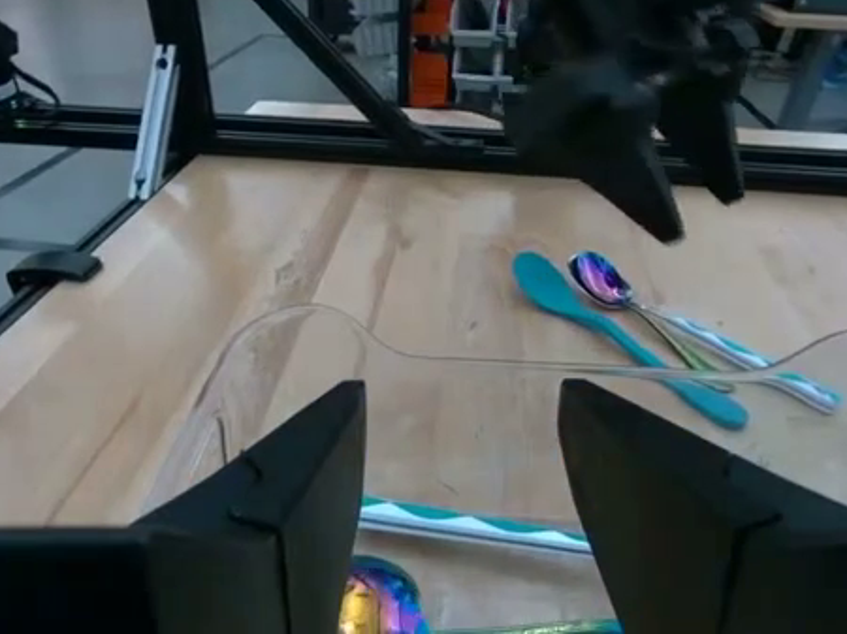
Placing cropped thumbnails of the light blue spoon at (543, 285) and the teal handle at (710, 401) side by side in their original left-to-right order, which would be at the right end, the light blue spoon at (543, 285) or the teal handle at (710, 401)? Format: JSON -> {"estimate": "the teal handle"}
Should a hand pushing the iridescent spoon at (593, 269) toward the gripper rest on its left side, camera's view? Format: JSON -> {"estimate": "no"}
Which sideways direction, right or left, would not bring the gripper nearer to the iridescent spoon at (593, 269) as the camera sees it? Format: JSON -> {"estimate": "left"}
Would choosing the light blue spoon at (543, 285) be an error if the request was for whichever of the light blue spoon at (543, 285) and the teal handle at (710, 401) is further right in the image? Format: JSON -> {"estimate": "yes"}
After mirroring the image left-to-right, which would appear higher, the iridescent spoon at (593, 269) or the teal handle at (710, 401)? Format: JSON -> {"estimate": "the iridescent spoon"}
